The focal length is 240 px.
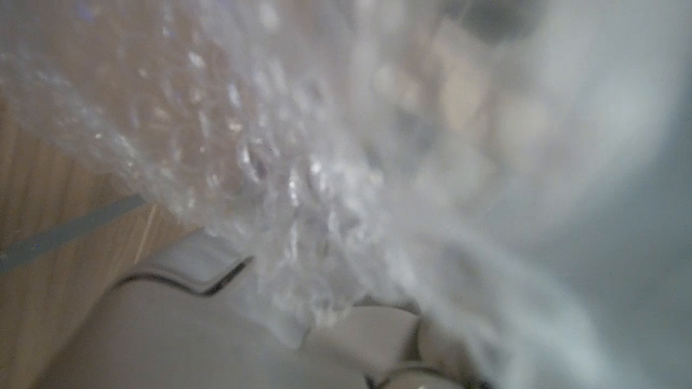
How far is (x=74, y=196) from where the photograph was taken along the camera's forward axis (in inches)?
6.11

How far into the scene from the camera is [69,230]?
0.165 metres

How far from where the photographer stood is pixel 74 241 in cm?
17.2

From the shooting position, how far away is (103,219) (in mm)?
192
